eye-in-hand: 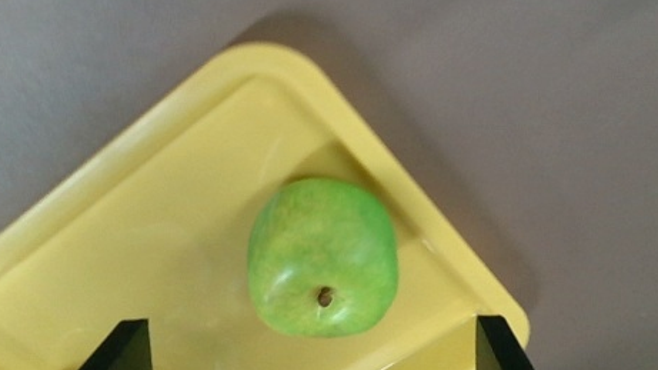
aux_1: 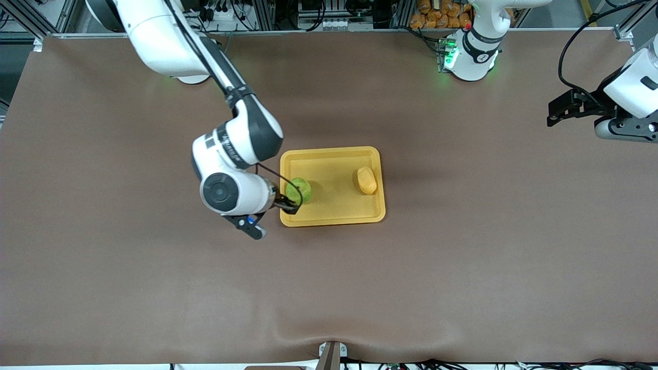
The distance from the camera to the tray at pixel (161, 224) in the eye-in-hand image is 320 millimetres.
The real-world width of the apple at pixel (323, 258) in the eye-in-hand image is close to 76 millimetres.
